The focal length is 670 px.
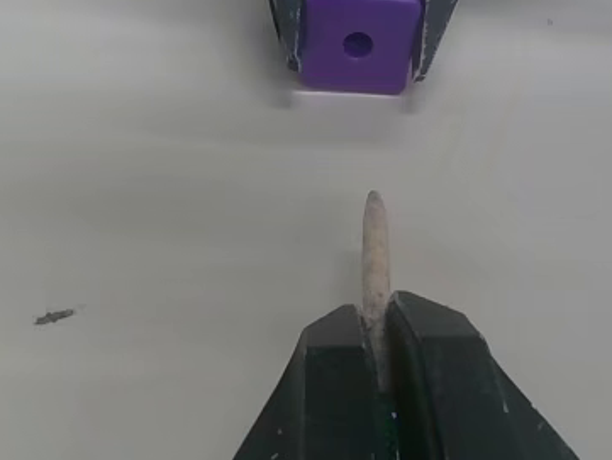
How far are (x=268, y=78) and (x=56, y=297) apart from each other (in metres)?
0.087

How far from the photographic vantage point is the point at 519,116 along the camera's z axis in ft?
0.594

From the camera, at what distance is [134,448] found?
0.117m

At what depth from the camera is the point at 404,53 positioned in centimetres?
17.5

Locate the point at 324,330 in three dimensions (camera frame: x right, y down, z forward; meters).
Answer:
(0.002, 0.013, 0.087)

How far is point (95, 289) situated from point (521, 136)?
0.113 m

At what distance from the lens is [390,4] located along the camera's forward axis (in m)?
0.165

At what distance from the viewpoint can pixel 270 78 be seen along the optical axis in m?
0.190

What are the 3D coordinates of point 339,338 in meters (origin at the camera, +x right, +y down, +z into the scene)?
(0.004, 0.013, 0.082)

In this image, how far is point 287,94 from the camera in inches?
7.33

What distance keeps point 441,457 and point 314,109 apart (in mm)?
132

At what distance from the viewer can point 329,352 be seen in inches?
3.06

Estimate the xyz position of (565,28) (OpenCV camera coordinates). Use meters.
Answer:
(0.080, -0.062, 0.207)

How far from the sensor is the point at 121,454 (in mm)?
116

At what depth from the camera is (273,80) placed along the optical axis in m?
0.190
